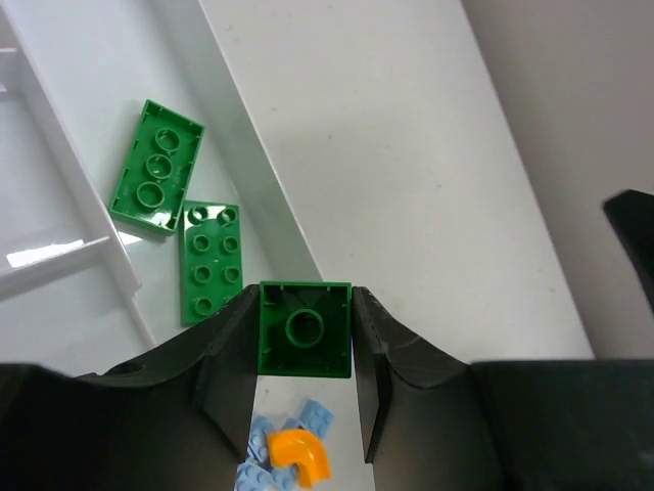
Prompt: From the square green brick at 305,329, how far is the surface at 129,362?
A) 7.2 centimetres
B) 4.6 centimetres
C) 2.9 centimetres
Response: A

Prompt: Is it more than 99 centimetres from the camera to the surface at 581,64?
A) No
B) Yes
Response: A

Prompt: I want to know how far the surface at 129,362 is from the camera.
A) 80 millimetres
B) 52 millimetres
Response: A

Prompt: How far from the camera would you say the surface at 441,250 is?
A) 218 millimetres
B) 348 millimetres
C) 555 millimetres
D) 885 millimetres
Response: B

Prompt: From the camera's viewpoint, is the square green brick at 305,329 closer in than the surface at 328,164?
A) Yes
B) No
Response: A

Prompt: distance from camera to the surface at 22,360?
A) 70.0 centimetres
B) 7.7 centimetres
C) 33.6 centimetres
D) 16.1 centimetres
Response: D

